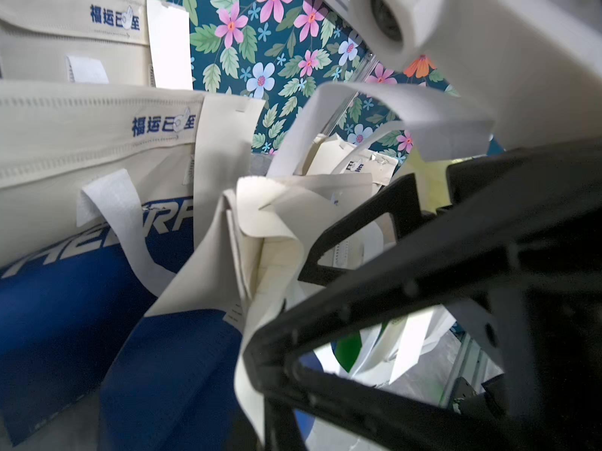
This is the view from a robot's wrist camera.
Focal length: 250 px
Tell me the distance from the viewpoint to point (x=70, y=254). ~0.148 meters
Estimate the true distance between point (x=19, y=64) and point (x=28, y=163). ~0.106 meters
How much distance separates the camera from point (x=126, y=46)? ~0.204 meters
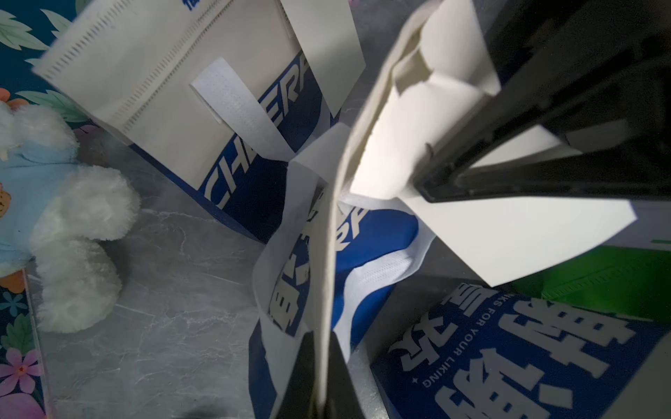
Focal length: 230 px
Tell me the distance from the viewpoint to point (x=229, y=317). ~0.321 meters
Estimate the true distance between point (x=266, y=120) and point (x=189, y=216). ~0.251 meters
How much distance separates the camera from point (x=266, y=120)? ~0.187 meters
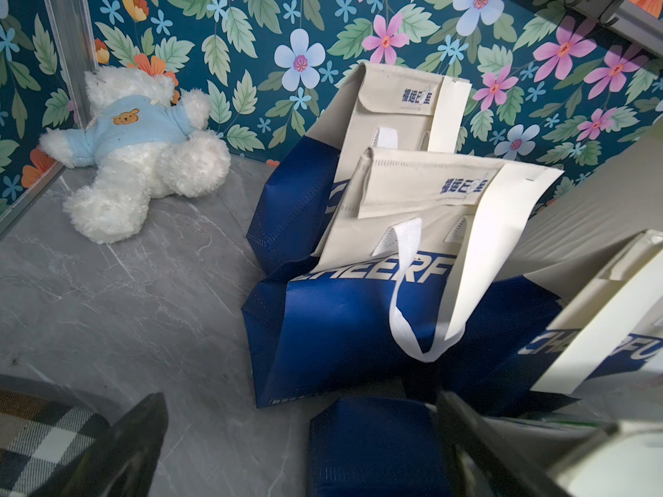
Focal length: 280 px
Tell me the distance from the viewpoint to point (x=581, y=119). ~0.633 meters
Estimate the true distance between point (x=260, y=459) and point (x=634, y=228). ~0.343 meters
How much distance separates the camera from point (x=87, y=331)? ~0.264 meters
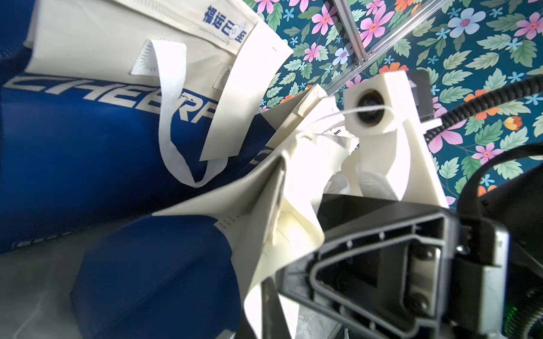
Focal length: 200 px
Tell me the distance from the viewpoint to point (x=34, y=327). ~0.165 meters
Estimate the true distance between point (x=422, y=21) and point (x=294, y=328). ~1.017 meters
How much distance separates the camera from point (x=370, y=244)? ~0.087 meters
